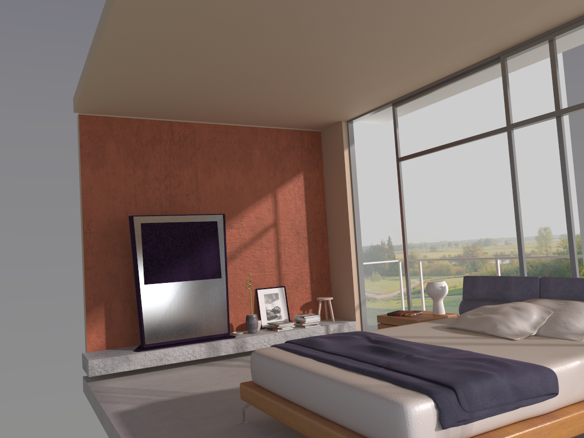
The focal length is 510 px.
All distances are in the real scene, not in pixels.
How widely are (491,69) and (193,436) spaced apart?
472 cm

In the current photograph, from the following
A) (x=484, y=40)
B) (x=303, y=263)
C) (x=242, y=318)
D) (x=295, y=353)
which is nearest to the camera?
(x=295, y=353)

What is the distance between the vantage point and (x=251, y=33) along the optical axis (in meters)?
4.28

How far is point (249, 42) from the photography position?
4445mm

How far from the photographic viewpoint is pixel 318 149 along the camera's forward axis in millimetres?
7813

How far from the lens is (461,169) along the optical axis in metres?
23.3

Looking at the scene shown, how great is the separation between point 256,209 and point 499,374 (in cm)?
493

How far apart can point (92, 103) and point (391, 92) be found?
3536 millimetres

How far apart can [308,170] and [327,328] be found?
2366mm

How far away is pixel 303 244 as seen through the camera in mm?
7532

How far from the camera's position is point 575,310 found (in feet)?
12.2

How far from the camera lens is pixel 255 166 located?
23.8 feet

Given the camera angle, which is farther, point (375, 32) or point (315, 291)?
point (315, 291)

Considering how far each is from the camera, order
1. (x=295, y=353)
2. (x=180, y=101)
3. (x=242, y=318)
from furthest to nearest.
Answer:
1. (x=242, y=318)
2. (x=180, y=101)
3. (x=295, y=353)

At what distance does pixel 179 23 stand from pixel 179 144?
2883mm

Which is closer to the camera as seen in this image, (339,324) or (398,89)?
(398,89)

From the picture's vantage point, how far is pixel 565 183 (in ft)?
14.9

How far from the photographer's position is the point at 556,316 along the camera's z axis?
3751mm

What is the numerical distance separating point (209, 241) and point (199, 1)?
10.9 ft

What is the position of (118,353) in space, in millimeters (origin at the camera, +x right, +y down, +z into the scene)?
(-1978, 1536, 5760)

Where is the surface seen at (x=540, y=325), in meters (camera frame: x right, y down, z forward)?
(1.84, 0.79, 3.74)

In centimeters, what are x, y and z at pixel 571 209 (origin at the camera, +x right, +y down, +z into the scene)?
(250, -8, 452)
